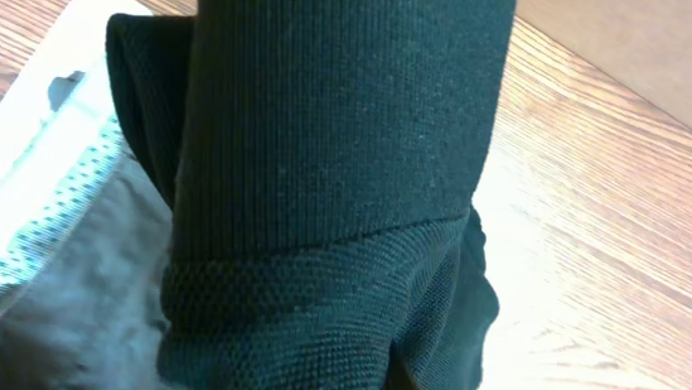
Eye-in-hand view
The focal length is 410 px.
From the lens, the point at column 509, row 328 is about 374 millimetres away.
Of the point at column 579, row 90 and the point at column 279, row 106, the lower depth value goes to the point at column 279, row 106.
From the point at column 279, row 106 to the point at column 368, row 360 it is 45 millimetres.
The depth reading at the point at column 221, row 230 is 69 millimetres.
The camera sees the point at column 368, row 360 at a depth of 68 millimetres.
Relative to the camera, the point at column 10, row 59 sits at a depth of 280 millimetres.
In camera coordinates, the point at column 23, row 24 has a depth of 283 millimetres.
